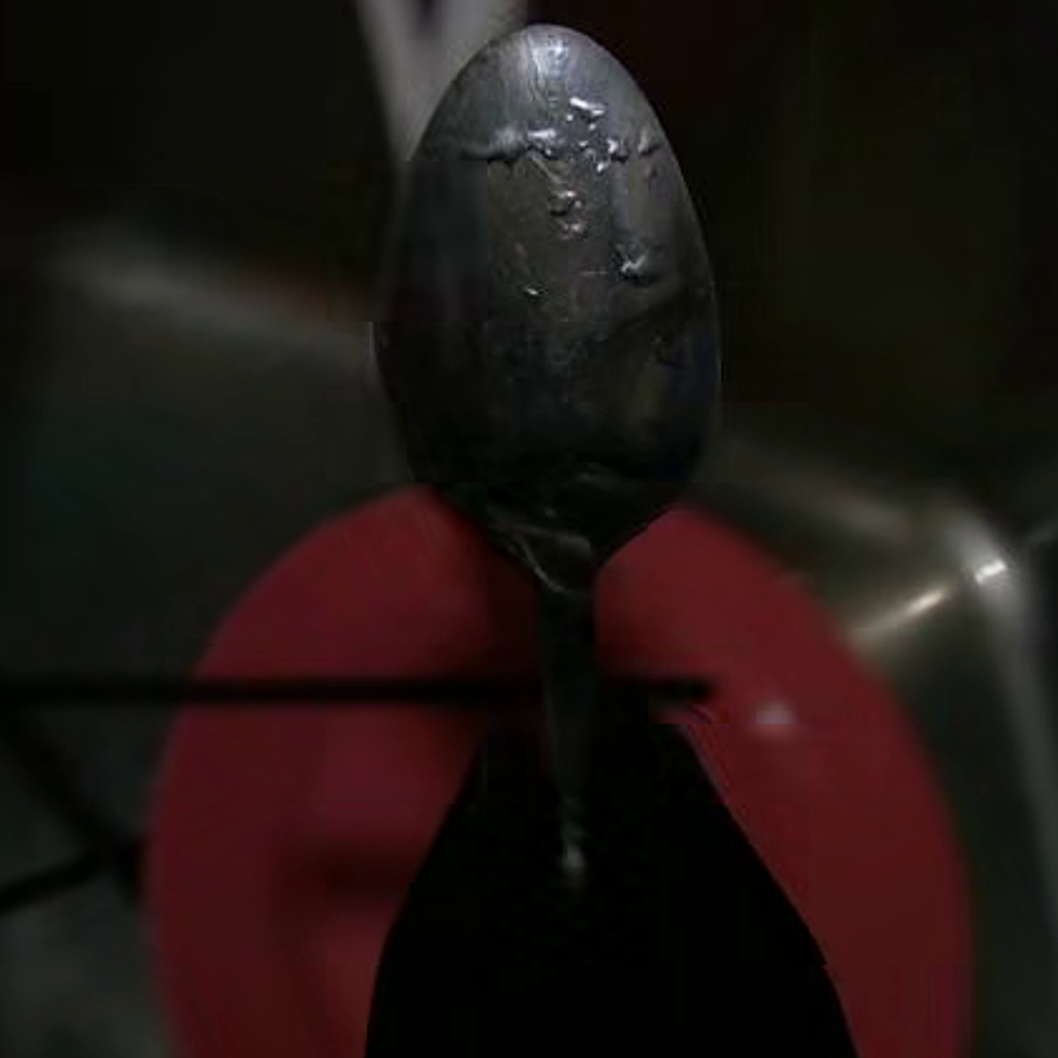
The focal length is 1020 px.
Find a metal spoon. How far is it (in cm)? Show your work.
Pixel: (546, 332)
Endpoints: (438, 488), (715, 403)
Span in pixels = √((715 - 438)² + (488 - 403)²) = 290 px
Physical span ≈ 3.3 cm
Depth = focal length · physical span / span in pixels = 1020 · 3.3 / 290 = 11.6 cm
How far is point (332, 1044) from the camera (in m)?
0.21
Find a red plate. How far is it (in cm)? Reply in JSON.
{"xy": [295, 823], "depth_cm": 22.9}
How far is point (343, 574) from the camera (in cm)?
25.3
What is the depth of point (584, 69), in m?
0.11
